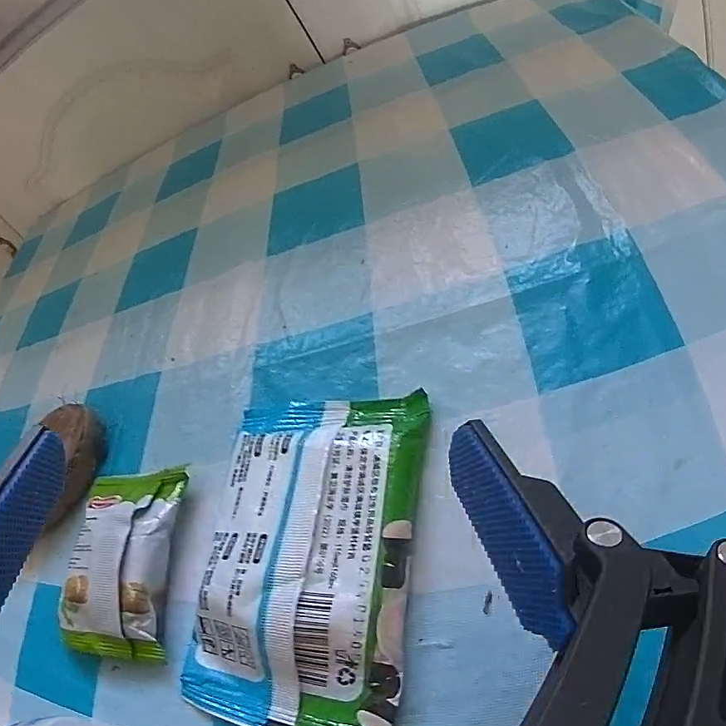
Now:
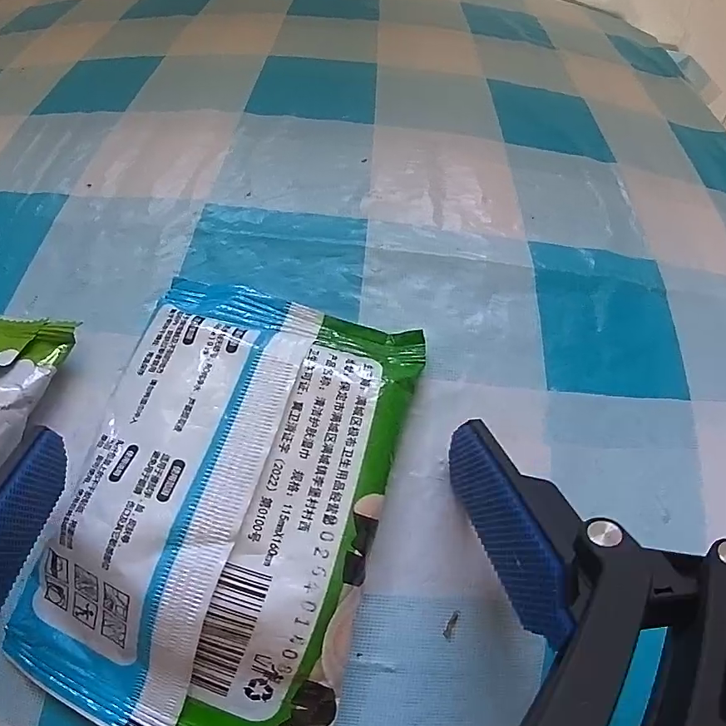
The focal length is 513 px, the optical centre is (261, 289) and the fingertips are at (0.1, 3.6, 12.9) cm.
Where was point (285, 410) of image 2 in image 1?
[324, 481]
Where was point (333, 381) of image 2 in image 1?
[355, 450]
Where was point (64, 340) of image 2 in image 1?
[180, 478]
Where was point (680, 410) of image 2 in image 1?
[676, 360]
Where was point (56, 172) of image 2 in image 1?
[147, 356]
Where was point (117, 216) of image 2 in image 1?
[199, 376]
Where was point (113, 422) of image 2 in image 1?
[221, 522]
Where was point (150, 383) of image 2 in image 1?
[239, 490]
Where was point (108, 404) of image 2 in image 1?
[217, 512]
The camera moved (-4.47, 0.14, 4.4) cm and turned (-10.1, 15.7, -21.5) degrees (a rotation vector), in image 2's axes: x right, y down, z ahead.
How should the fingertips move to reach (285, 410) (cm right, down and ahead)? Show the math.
Match in image 1: (324, 481)
Lens distortion: small
With the camera's turn undone = (324, 481) rotated by (10.1, -15.7, 21.5) degrees = (129, 371)
Parallax in x = 129 - 285 = -156 px
Pixels from centre = 129 - 261 = -132 px
Depth = (focal length × move right - pixels from centre × move ahead) / parallax = (513 × (-4.47) - (-132) × 4.4) / (-156) = (-2293.11 - (-580.8)) / (-156) = -1712.31 / (-156) = 11.0 cm
Right of the camera = (x - centre x) × depth / focal length = (285 - 261) × 11.0 / 513 = 0.5 cm
Down from the camera = (y - centre y) × depth / focal length = (410 - 289) × 11.0 / 513 = 2.6 cm
From the fingertips = (right, down, depth) - fingertips = (0.5, 2.6, 11.0) - (0.1, 3.6, 12.9) = (0.4, -1.0, -1.9) cm
Would closing now pinch that exact spot? maybe
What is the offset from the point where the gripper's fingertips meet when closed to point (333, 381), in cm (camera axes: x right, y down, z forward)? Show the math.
Match in image 1: (355, 450)
Lens distortion: small
With the camera's turn undone = (355, 450) rotated by (10.1, -15.7, 21.5) degrees = (169, 353)
Parallax in x = 169 - 333 = -164 px
Pixels from centre = 169 - 261 = -92 px
Depth = (focal length × move right - pixels from centre × move ahead) / parallax = (513 × (-4.47) - (-92) × 4.4) / (-164) = (-2293.11 - (-404.8)) / (-164) = -1888.31 / (-164) = 11.5 cm
Right of the camera = (x - centre x) × depth / focal length = (333 - 261) × 11.5 / 513 = 1.6 cm
Down from the camera = (y - centre y) × depth / focal length = (381 - 289) × 11.5 / 513 = 2.1 cm
From the fingertips = (right, down, depth) - fingertips = (1.6, 2.1, 11.5) - (0.1, 3.6, 12.9) = (1.5, -1.5, -1.4) cm
Would closing now pinch that exact spot? no
